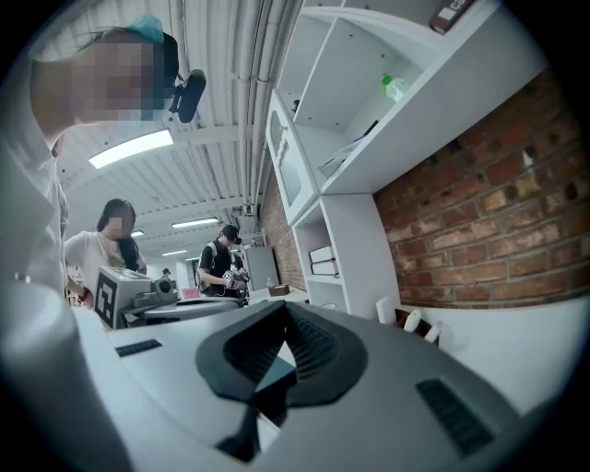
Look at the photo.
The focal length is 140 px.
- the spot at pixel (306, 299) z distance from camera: 120 centimetres
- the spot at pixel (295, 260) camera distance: 170 centimetres
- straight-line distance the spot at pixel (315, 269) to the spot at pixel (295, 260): 113 centimetres
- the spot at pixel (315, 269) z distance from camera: 58 centimetres
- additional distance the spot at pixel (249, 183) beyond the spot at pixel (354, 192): 207 centimetres
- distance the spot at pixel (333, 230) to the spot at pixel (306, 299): 102 centimetres
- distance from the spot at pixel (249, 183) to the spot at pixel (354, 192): 241 centimetres
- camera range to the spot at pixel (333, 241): 37 centimetres
